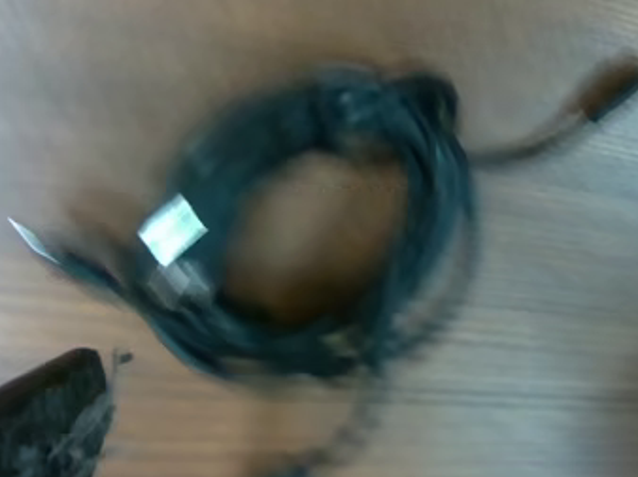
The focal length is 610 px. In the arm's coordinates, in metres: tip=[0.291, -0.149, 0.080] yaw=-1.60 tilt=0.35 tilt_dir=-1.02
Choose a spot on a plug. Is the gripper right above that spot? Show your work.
Plug: at (625, 93)
Where the gripper would land: (314, 204)
Gap right in the image: about 0.103 m
Gap up in the image: about 0.030 m
Image right, in the arm's axes = (cos(yaw), sin(yaw)) = (cos(-1.60), sin(-1.60)) = (-0.029, -1.000)
Image up, in the arm's axes = (-sin(yaw), cos(yaw)) = (1.000, -0.029)
Move = gap right * image right + gap up * image up = 0.103 * (-0.029, -1.000) + 0.030 * (1.000, -0.029) = (0.027, -0.104) m
Target = tip + move = (0.291, -0.149) + (0.027, -0.104) = (0.318, -0.253) m
Distance to move = sqrt(0.027^2 + (-0.104)^2) = 0.107 m
Lined up (within 0.02 m)? 0.107 >= 0.02, so no
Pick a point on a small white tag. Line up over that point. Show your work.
Small white tag: at (168, 230)
Where the gripper would land: (314, 204)
Gap right in the image: about -0.041 m
Gap up in the image: about -0.004 m
Image right, in the arm's axes = (cos(yaw), sin(yaw)) = (cos(-1.60), sin(-1.60)) = (-0.029, -1.000)
Image up, in the arm's axes = (-sin(yaw), cos(yaw)) = (1.000, -0.029)
Move = gap right * image right + gap up * image up = -0.041 * (-0.029, -1.000) + (-0.004) * (1.000, -0.029) = (-0.003, 0.041) m
Target = tip + move = (0.291, -0.149) + (-0.003, 0.041) = (0.288, -0.108) m
Distance to move = sqrt((-0.003)^2 + 0.041^2) = 0.041 m
Lined up before moving (within 0.02 m)? 0.041 >= 0.02, so no
